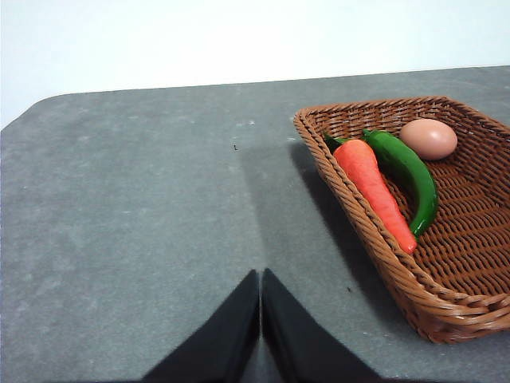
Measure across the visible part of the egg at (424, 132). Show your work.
Actual size ≈ 5.4 cm
Edges: (412, 120), (447, 155)
Size in the image = √((447 - 412)² + (155 - 120)²) = 49 px
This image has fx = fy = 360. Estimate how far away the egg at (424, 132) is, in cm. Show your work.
Depth = focal length × actual size / size in the image = 360 × 5.4 / 49 = 39.7 cm
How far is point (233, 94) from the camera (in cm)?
67.7
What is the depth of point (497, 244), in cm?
29.0
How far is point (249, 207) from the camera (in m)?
0.368
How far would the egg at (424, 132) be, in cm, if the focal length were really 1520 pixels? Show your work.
Depth = focal length × actual size / size in the image = 1520 × 5.4 / 49 = 167.5 cm
